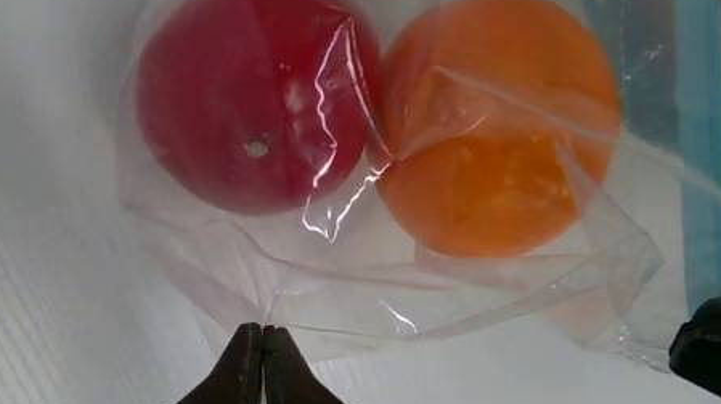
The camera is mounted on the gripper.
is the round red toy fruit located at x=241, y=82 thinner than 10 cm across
Yes
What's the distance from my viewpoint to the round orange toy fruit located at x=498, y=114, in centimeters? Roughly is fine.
18 cm
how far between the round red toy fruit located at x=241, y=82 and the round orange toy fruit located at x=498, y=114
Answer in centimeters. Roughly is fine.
8 cm
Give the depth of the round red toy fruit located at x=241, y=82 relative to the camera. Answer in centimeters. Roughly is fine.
17 cm
